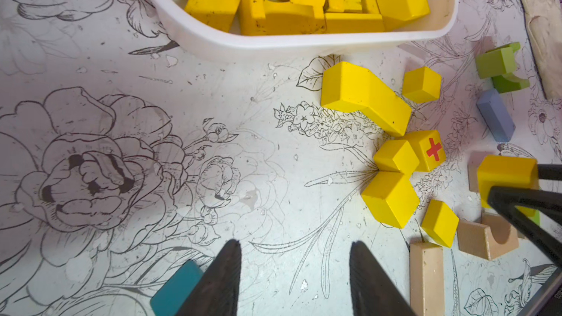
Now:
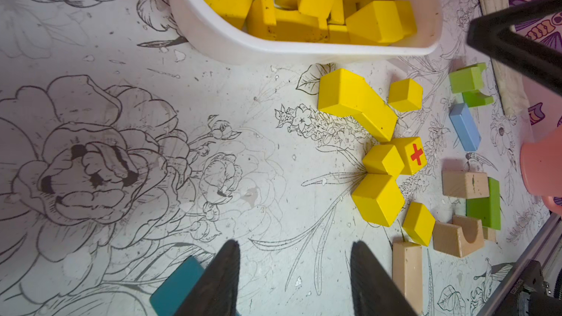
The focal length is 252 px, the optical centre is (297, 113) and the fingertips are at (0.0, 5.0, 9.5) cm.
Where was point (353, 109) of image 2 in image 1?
[357, 104]
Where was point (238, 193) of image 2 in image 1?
[236, 196]
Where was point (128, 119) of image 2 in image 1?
[122, 127]
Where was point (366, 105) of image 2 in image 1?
[373, 99]
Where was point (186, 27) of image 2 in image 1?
[174, 32]
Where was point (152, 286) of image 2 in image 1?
[151, 289]
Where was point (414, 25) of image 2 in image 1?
[426, 5]
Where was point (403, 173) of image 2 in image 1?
[419, 170]
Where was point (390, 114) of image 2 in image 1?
[403, 107]
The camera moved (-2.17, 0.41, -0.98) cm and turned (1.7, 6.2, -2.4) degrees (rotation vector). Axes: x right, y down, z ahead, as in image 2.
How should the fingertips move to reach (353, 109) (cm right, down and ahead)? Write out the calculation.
In image 1: (357, 104)
Lens distortion: small
With the camera's turn undone = (357, 104) rotated by (-1.7, -6.2, 2.4) degrees = (329, 113)
Disparity in x = 329 − 353 = -24 px
Pixels from centre = 329 − 297 = 32 px
Depth = (focal length × move right − pixels from centre × move ahead) / disparity = (252 × (-2.17) − 32 × (-0.98)) / (-24) = (-546.84 − (-31.36)) / (-24) = -515.48 / (-24) = 21.5 cm
Right of the camera = (x − centre x) × depth / focal length = (353 − 297) × 21.5 / 252 = 4.8 cm
Down from the camera = (y − centre y) × depth / focal length = (109 − 113) × 21.5 / 252 = -0.3 cm
Offset = (right, down, depth) − fingertips = (4.8, -0.3, 21.5) − (0.0, 5.0, 9.5) = (4.8, -5.3, 12.0) cm
Between the fingers? no
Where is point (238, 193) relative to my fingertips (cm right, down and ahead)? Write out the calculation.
In image 1: (236, 196)
Lens distortion: small
With the camera's turn undone = (236, 196) rotated by (-1.7, -6.2, 2.4) degrees = (202, 204)
Disparity in x = 202 − 238 = -36 px
Pixels from centre = 202 − 297 = -95 px
Depth = (focal length × move right − pixels from centre × move ahead) / disparity = (252 × (-2.17) − (-95) × (-0.98)) / (-36) = (-546.84 − 93.1) / (-36) = -639.94 / (-36) = 17.8 cm
Right of the camera ≈ -4.2 cm
Down from the camera ≈ 5.3 cm
Offset = (right, down, depth) − fingertips = (-4.2, 5.3, 17.8) − (0.0, 5.0, 9.5) = (-4.2, 0.3, 8.3) cm
Between the fingers? no
